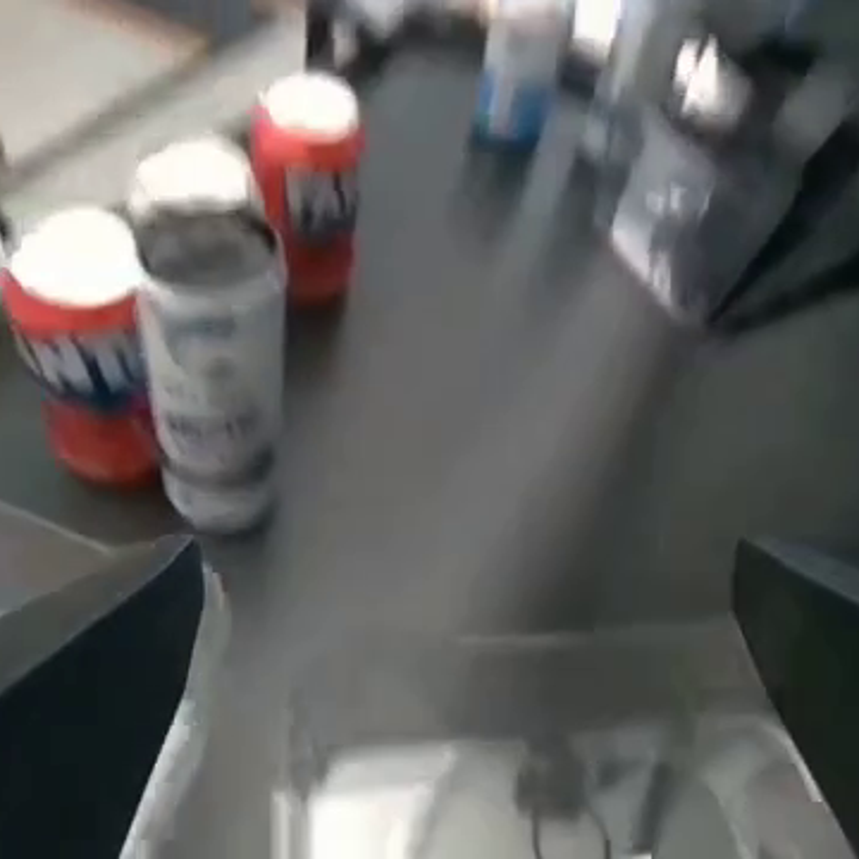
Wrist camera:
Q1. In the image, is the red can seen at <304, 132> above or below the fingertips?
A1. above

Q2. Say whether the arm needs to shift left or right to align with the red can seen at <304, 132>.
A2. left

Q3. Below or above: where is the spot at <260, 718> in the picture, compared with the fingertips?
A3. below

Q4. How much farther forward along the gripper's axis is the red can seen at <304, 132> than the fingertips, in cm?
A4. 35.3 cm

